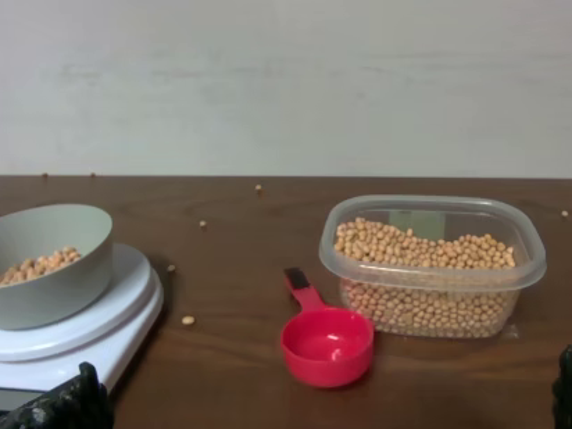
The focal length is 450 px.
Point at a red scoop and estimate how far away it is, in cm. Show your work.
Location: (329, 332)
Endpoints: (284, 326), (373, 331)
Size in pixels = √((373 - 284)² + (331 - 326)²) = 89 px
True size ≈ 6.3 cm
Distance from the camera = focal length × true size / size in pixels = 450 × 6.3 / 89 = 31.9 cm
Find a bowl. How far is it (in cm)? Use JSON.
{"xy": [29, 233], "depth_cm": 37.4}
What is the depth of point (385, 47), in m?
0.53
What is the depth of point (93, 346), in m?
0.32
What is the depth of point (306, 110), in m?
0.58
